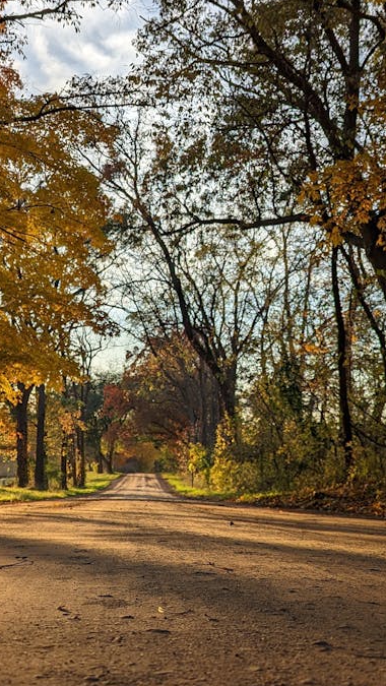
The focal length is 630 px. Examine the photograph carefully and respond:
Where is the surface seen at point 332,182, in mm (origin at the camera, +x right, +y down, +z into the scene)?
(2062, -2335, 10099)

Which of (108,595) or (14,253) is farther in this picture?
(14,253)

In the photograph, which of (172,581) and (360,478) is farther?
(360,478)

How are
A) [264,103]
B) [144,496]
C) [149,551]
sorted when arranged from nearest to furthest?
[149,551]
[264,103]
[144,496]

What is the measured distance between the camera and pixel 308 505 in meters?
11.2

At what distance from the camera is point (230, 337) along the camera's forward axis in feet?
86.6

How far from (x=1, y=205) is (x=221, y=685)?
30.9ft

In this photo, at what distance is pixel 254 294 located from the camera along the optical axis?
25.1m

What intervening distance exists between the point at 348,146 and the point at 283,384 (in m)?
5.89

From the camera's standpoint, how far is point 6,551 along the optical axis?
3.94m

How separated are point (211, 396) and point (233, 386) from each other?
9.30 meters

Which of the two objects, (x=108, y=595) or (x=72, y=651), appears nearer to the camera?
(x=72, y=651)

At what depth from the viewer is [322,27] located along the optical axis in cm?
1247

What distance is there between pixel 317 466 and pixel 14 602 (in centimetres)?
1241

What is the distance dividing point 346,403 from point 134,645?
36.0 ft

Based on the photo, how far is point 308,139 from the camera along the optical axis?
1315 cm

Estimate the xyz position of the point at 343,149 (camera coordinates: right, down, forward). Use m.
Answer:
(2.60, -3.28, 11.87)

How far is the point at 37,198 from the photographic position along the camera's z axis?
33.8 feet

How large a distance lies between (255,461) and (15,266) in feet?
31.1

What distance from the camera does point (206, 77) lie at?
1407cm

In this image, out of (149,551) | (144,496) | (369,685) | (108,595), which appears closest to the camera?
(369,685)

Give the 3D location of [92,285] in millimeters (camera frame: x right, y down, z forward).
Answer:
(-1702, -926, 10735)

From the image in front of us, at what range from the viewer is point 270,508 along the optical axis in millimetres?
11627
